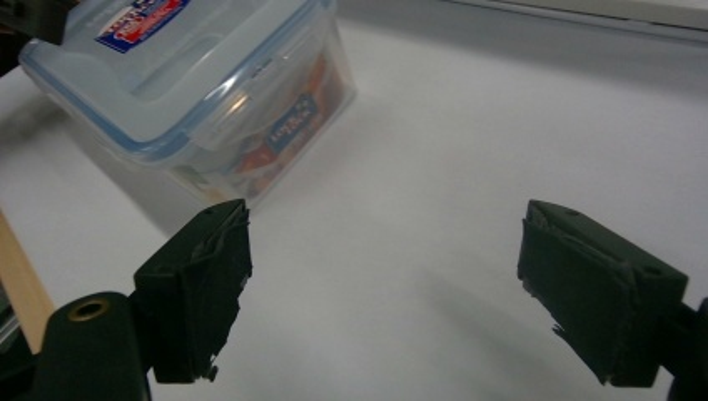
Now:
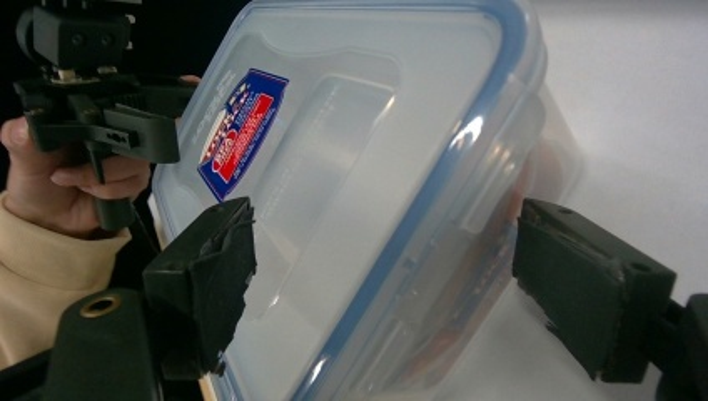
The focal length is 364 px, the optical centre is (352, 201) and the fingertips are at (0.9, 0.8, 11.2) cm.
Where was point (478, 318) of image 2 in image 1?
[287, 155]
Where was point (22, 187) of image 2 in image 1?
out of view
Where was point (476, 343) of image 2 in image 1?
[287, 180]
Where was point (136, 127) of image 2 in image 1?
[25, 1]
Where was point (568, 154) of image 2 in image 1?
[346, 82]
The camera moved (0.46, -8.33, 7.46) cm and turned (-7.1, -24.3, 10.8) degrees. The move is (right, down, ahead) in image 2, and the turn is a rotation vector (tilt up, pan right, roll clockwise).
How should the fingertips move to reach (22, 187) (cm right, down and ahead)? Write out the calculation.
Same point in image 1: out of view, so can't triangulate
Depth by eye ~ 23.4 cm
Right of the camera ~ -21.5 cm
Down from the camera ~ -0.9 cm
Offset = (right, down, depth) - fingertips = (-21.5, -0.9, 23.4) - (0.9, 0.8, 11.2) = (-22.4, -1.7, 12.2) cm
Would closing now pinch that exact spot? no
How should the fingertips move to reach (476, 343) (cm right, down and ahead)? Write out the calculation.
Same point in image 1: (287, 180)
Lens distortion: small
Without the rotation = (287, 180) rotated by (7.1, 24.3, -10.8) degrees = (436, 131)
Parallax in y = 131 - 343 = -212 px
Pixels from centre = 131 - 201 = -70 px
Depth = (focal length * move down - pixels from centre * move ahead) / parallax = (364 * (-8.33) - (-70) * 7.46) / (-212) = (-3032.12 - (-522.2)) / (-212) = -2509.92 / (-212) = 11.8 cm
Right of the camera = (x - centre x) * depth / focal length = (476 - 352) * 11.8 / 364 = 4.0 cm
Down from the camera = (y - centre y) * depth / focal length = (343 - 201) * 11.8 / 364 = 4.6 cm
Offset = (right, down, depth) - fingertips = (4.0, 4.6, 11.8) - (0.9, 0.8, 11.2) = (3.1, 3.8, 0.6) cm
Would closing now pinch that exact spot? no
